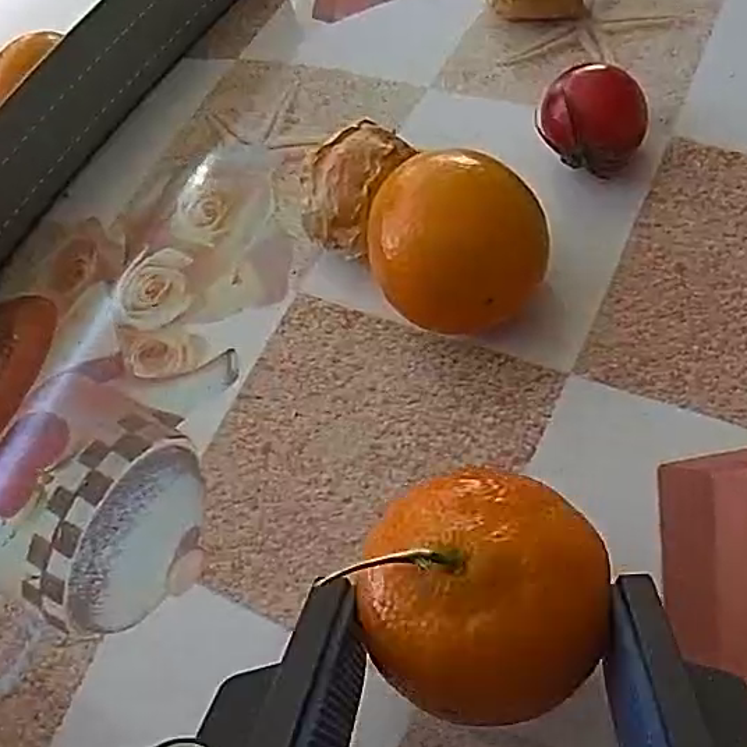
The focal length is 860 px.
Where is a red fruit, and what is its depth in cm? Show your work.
Pixel: (594, 116)
Opposite edges: (558, 77), (634, 153)
Apparent span = sqrt((634 - 558)^2 + (153 - 77)^2) = 107 px
True span: about 2.3 cm
Depth = focal length * true span / apparent span = 860 * 2.3 / 107 = 18.5 cm
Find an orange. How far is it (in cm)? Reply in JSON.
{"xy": [485, 632], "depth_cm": 10.2}
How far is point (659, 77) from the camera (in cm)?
19.9
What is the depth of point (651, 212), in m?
0.18
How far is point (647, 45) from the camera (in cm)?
20.5
